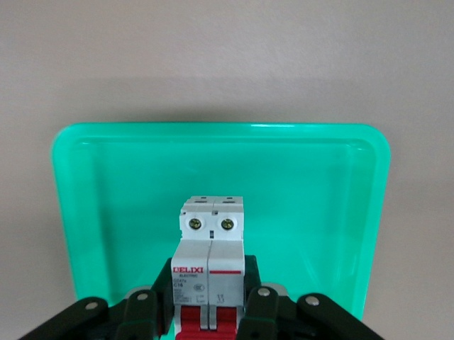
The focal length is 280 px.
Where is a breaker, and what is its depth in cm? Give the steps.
Location: (208, 258)
Edges: (172, 268), (244, 268)
Size in pixels = 244 - 172 = 72 px
Actual size: about 3.6 cm
Depth = focal length * actual size / size in pixels = 280 * 3.6 / 72 = 14.0 cm
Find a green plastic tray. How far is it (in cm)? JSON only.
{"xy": [309, 180], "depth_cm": 30.3}
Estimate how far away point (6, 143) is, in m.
0.29
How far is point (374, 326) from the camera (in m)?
0.36
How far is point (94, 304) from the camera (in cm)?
10.7
